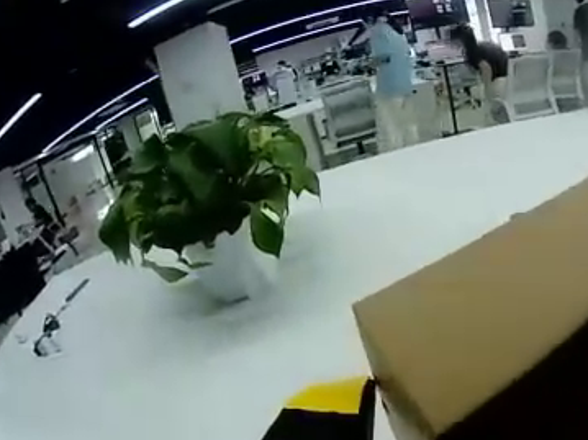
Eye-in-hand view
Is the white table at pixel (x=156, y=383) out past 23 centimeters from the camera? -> yep
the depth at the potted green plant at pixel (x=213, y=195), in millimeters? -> approximately 450 millimeters
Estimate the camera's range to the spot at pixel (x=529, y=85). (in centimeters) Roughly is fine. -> approximately 241 centimeters
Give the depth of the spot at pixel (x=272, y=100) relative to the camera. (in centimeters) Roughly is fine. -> approximately 541 centimeters
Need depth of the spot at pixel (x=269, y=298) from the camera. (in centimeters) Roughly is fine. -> approximately 54 centimeters
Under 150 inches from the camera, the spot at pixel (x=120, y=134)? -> nope
